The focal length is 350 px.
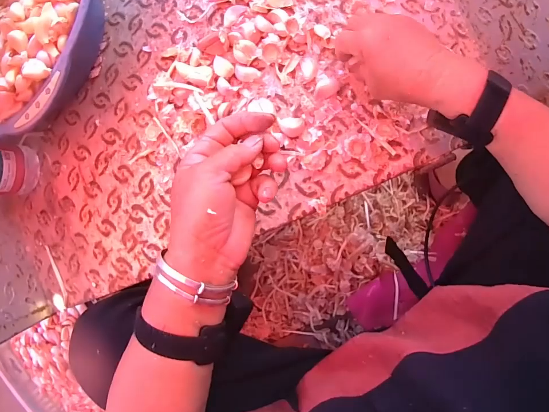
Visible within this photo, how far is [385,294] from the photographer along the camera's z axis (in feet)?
2.02

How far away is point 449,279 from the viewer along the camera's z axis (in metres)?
0.41

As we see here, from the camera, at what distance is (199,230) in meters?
0.23

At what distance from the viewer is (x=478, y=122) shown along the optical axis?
241 mm

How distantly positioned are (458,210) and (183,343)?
648 mm

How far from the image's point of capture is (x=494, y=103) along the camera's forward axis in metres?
0.23

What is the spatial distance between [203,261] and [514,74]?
1.191 feet

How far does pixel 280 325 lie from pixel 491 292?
1.902 feet

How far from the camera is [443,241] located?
0.67 meters

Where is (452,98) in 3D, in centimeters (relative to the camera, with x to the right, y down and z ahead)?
(14.0, -8.4, 24.4)

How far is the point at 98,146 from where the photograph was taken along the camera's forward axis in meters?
0.39

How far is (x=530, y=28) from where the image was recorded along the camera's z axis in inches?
9.46

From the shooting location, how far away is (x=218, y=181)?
0.24 m

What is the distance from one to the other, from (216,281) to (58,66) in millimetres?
259

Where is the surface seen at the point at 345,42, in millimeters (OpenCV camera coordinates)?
(63, -148, 293)

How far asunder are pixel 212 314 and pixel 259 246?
1.525 feet

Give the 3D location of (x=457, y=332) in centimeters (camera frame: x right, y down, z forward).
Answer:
(15.1, 11.2, 25.7)

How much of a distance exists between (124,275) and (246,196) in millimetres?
220
